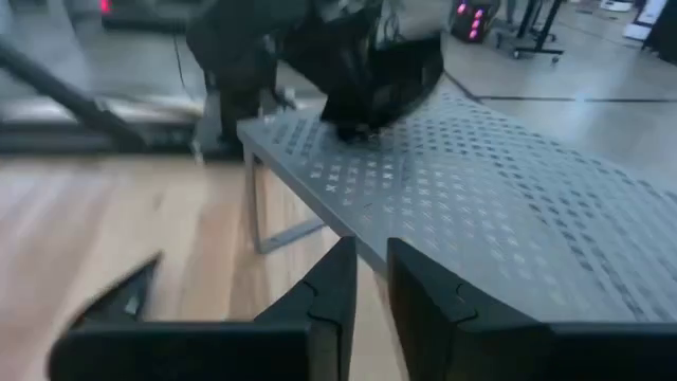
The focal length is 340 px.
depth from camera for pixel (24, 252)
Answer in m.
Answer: 0.317 m
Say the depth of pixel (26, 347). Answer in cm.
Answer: 25.0 cm
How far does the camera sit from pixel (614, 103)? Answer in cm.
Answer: 331.6 cm
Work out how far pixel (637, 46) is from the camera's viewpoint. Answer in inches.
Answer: 190.0 in
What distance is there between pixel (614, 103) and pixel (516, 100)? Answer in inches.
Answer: 41.2 in
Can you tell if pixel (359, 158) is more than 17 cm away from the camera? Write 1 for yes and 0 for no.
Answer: 1
